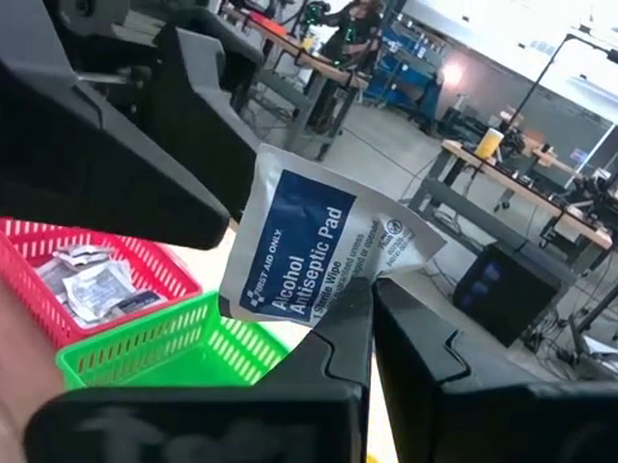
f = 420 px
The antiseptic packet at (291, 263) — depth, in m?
~0.11 meters.

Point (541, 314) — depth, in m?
~2.39 meters.

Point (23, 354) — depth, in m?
~0.33 meters.

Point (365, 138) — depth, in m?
~4.75 meters.

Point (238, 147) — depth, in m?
~0.14 meters.

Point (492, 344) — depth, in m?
~2.49 meters.

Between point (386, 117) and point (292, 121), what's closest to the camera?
Point (292, 121).

